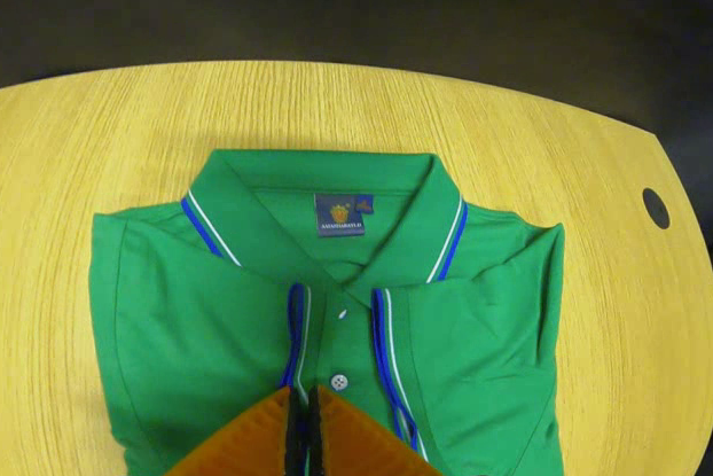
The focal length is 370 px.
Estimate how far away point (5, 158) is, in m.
0.213
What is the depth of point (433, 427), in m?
0.174
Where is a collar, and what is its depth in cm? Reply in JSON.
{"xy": [260, 248], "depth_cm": 20.0}
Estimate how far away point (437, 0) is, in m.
0.207
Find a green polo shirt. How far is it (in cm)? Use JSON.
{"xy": [398, 311], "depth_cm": 19.2}
